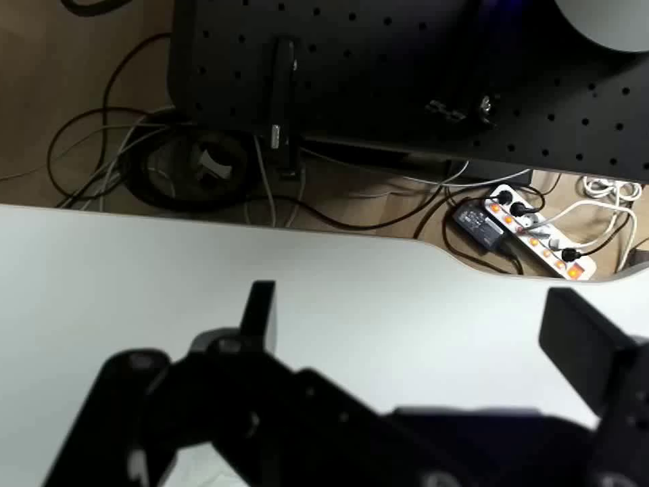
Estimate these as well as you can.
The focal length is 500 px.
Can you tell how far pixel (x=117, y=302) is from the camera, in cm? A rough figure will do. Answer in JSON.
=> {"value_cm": 52}
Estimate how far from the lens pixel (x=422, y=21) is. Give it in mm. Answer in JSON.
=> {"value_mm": 427}
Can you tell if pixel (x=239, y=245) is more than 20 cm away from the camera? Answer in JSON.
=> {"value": true}
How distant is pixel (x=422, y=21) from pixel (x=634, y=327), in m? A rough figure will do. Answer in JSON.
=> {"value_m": 0.38}
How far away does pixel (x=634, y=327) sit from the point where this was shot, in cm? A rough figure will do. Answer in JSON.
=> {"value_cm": 53}
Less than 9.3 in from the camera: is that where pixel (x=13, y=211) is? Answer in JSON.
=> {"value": false}
